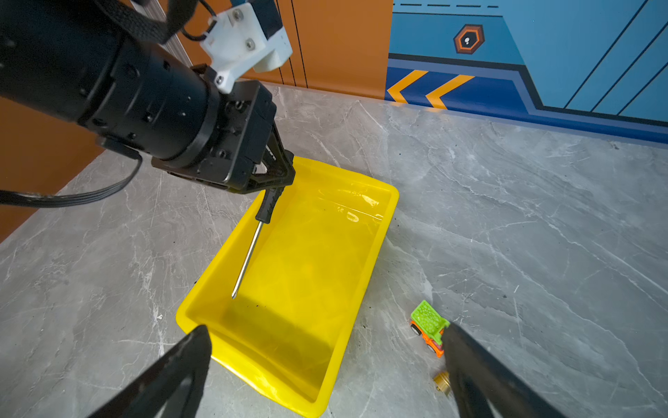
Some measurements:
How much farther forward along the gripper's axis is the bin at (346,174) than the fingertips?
About 0.250 m.

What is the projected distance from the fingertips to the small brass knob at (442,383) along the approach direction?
About 0.078 m.

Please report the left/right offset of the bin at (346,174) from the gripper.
Right 0.024 m.

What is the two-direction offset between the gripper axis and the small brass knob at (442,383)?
Right 0.118 m, then down 0.173 m.

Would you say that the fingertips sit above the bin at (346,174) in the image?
No.

